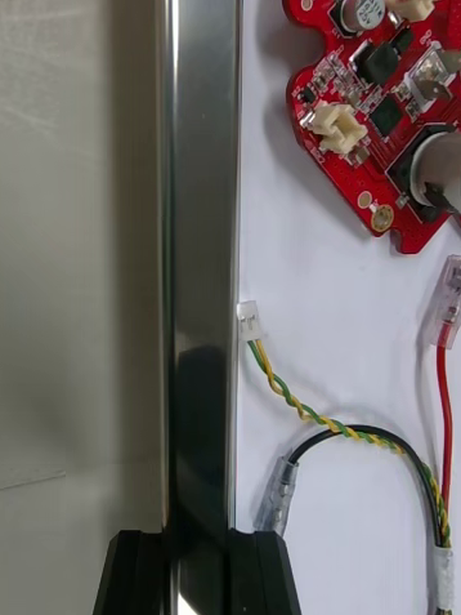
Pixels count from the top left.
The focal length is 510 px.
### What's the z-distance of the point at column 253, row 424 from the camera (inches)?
5.2in

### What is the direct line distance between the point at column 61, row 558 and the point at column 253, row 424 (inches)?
2.3in

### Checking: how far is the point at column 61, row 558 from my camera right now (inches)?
4.8in

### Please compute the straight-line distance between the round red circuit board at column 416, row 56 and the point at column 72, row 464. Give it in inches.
4.8in

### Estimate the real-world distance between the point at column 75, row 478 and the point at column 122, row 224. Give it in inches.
2.4in

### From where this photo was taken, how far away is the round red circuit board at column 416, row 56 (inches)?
4.6in

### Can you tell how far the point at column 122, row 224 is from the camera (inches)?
4.2in

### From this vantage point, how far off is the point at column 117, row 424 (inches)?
4.6in

